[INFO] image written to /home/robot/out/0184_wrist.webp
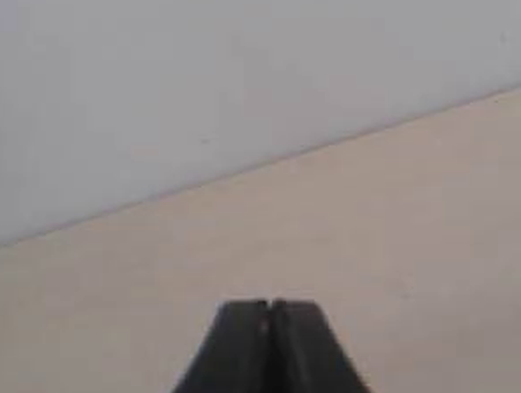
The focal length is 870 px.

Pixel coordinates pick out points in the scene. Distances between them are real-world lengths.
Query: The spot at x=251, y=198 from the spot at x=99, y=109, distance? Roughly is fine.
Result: ~14 centimeters
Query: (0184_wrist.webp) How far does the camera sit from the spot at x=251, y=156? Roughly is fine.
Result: ~71 centimeters
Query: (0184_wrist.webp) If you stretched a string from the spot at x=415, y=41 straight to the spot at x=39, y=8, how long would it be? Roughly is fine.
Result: ~29 centimeters
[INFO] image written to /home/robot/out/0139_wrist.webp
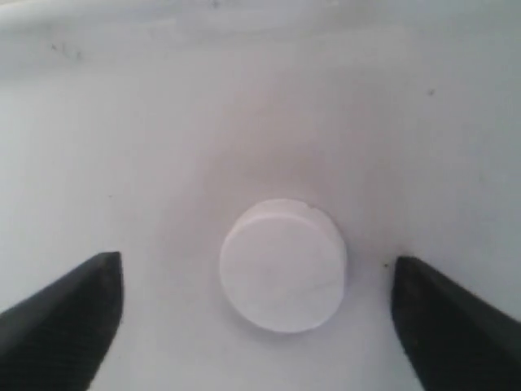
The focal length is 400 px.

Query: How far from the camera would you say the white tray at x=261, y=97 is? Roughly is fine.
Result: ~12 centimeters
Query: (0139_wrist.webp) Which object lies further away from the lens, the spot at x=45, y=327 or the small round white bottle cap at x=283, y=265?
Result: The small round white bottle cap at x=283, y=265
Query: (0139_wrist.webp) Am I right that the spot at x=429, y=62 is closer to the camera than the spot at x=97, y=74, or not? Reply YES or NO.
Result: YES
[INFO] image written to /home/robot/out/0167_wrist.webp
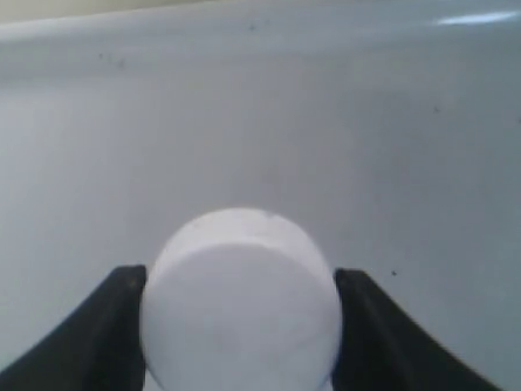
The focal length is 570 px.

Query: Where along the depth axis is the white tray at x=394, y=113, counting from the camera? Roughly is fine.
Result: ~18 centimeters
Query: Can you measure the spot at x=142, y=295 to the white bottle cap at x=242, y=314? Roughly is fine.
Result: ~2 centimeters
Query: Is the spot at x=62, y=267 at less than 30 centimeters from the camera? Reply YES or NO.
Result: YES
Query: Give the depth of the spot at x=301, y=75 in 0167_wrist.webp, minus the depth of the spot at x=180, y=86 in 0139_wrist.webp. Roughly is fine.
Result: 6 centimeters
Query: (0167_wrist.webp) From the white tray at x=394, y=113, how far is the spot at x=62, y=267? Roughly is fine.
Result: ~13 centimeters
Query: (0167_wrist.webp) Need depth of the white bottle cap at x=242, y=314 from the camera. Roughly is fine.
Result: ~10 centimeters
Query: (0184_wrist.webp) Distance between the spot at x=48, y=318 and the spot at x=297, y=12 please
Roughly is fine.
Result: ~28 centimeters
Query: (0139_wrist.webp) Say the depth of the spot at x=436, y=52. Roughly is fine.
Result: ~11 centimeters
